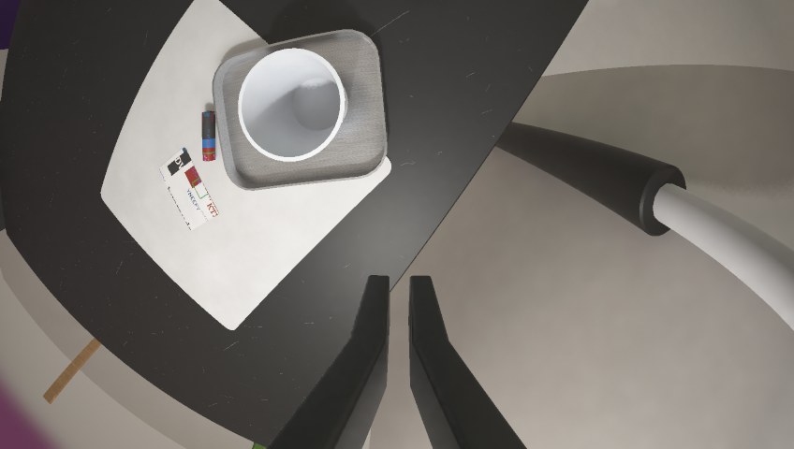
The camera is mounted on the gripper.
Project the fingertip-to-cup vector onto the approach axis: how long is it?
188 mm
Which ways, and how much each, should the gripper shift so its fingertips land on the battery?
Left 189 mm, up 48 mm, forward 185 mm
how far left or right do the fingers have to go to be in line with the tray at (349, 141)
Left 46 mm
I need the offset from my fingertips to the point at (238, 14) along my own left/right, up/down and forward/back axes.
Left 159 mm, up 170 mm, forward 198 mm
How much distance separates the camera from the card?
289 mm
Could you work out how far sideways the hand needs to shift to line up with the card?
Left 240 mm
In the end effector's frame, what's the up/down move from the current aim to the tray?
Up 31 mm
